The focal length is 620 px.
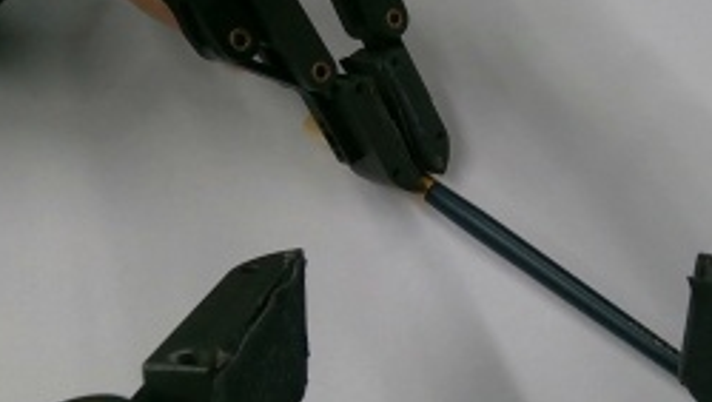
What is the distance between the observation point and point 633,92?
0.655 feet

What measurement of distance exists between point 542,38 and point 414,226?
0.090 metres

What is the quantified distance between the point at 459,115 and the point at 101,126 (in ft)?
0.449

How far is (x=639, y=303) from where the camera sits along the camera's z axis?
0.158 m

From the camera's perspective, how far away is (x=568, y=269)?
16.9 centimetres

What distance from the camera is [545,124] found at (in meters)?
0.200

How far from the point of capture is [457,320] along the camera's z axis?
16.9 centimetres

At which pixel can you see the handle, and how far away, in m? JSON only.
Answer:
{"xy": [545, 277], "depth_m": 0.167}

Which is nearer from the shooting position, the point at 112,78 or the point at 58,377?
the point at 58,377

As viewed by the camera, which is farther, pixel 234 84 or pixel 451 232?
pixel 234 84

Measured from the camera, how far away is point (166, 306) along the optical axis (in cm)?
19.6

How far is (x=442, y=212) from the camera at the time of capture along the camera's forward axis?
0.187 m

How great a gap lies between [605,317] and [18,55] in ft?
0.866

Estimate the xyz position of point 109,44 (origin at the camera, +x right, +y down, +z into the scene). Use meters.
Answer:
(-0.102, -0.065, 0.280)

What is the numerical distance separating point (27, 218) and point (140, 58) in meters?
0.079

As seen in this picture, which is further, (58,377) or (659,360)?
(58,377)

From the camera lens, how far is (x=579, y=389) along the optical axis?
150 mm

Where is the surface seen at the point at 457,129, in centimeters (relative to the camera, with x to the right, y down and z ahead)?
(3.5, -2.4, 20.9)
